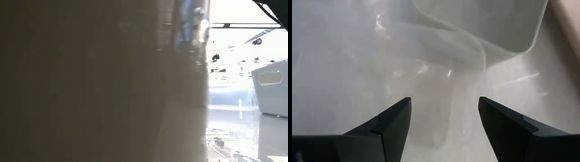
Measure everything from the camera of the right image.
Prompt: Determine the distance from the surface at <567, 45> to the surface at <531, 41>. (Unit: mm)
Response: 166mm

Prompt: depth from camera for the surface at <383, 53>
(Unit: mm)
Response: 211mm

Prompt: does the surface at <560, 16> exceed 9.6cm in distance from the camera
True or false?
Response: True

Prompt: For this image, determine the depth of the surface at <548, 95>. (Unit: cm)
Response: 22.2cm

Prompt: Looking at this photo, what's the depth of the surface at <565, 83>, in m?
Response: 0.229m

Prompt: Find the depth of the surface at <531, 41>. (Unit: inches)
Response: 5.6in

